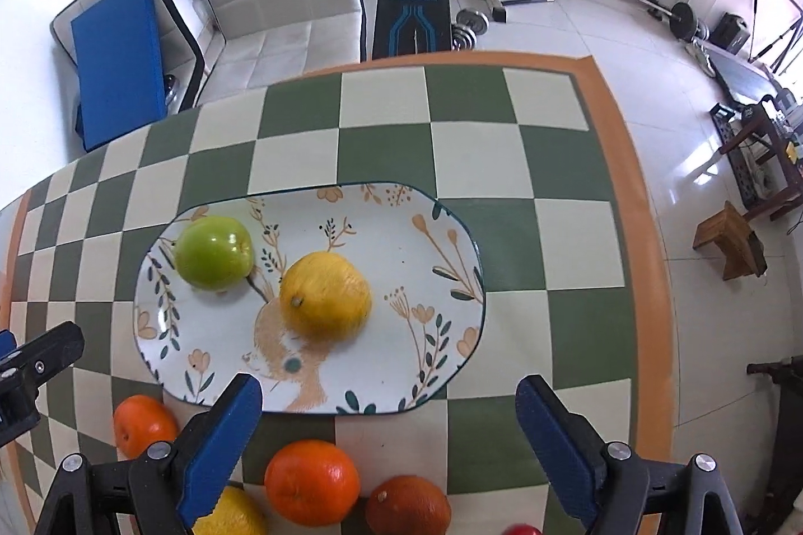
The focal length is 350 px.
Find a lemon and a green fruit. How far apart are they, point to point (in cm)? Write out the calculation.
Lemon: pixel (326, 295), depth ≈ 19.4 cm
Green fruit: pixel (214, 253), depth ≈ 20.9 cm
Difference in the image plane ≈ 8.5 cm
Depth difference = 20.9 - 19.4 = 1.5 cm
Straight-line distance = √(difference in the image plane² + depth difference²) = √(8.5² + 1.5²) = 8.6 cm
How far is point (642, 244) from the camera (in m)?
0.24
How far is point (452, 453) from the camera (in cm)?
22.3
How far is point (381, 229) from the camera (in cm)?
24.8
